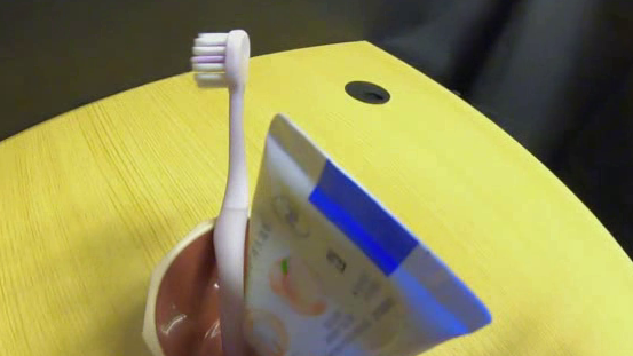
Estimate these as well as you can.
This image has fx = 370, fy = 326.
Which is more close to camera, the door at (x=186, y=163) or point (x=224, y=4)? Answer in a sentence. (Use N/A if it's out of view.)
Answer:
N/A
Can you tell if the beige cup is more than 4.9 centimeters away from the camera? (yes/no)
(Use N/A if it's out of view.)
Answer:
Yes
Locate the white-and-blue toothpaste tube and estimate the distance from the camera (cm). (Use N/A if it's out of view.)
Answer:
(x=340, y=273), 7 centimeters
